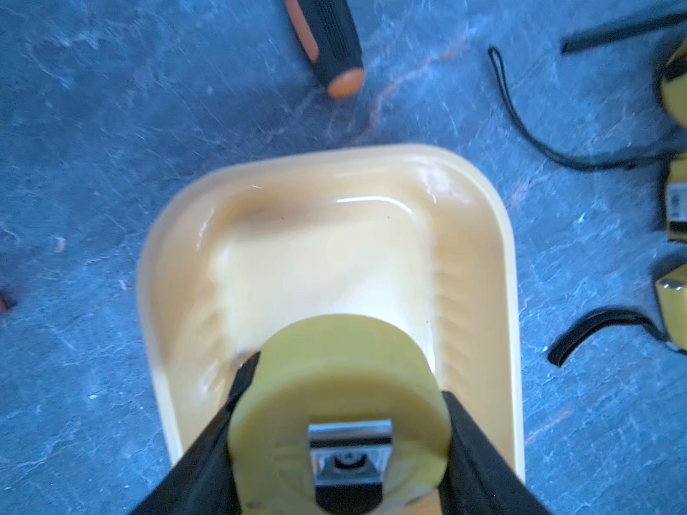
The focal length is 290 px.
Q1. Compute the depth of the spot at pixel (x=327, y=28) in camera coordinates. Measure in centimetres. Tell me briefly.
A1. About 14.1cm.

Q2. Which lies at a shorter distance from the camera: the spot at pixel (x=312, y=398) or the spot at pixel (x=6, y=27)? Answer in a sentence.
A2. The nearer one is the spot at pixel (x=312, y=398).

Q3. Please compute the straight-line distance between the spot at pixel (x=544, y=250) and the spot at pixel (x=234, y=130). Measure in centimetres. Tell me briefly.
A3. Estimated: 22.4cm.

